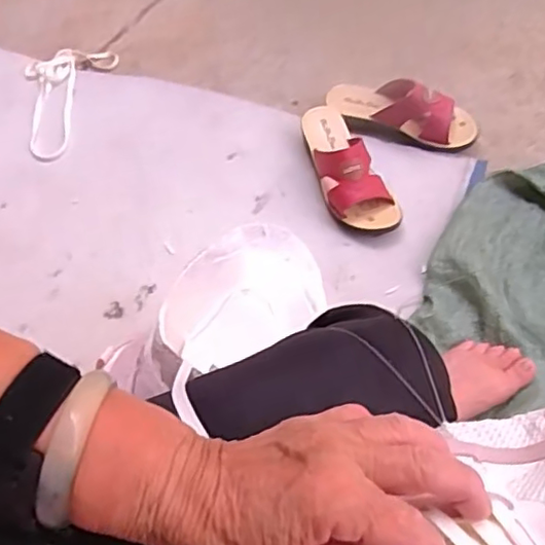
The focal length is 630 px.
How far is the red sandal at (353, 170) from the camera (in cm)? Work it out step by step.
Edge pixels: (311, 108), (380, 231)
Real size: about 20.1 cm
Size in pixels = sqrt((380 - 311)^2 + (231 - 108)^2) = 141 px
Distance = focal length * real size / size in pixels = 630 * 20.1 / 141 = 89.8 cm
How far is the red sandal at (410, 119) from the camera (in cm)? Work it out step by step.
Edge pixels: (335, 86), (477, 136)
Real size: about 22.9 cm
Size in pixels = sqrt((477 - 335)^2 + (136 - 86)^2) = 151 px
Distance = focal length * real size / size in pixels = 630 * 22.9 / 151 = 95.5 cm
